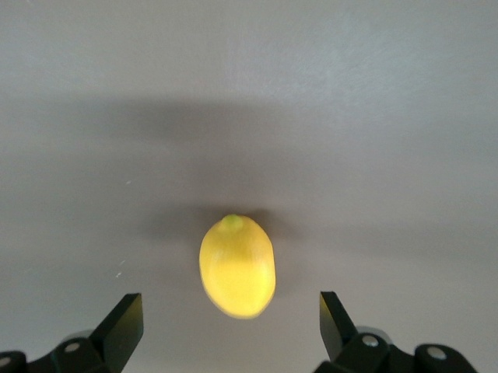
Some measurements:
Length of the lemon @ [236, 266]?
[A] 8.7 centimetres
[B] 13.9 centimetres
[A]
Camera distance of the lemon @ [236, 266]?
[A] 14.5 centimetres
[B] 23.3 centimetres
[B]
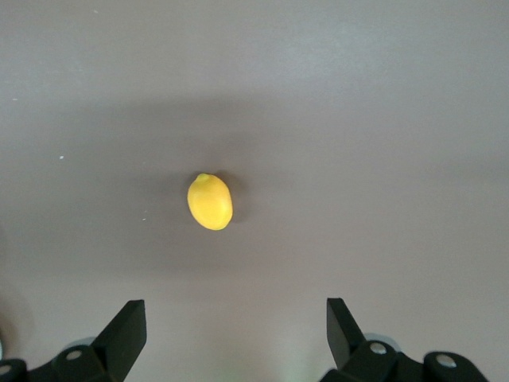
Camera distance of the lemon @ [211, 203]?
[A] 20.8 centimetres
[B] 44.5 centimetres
[B]
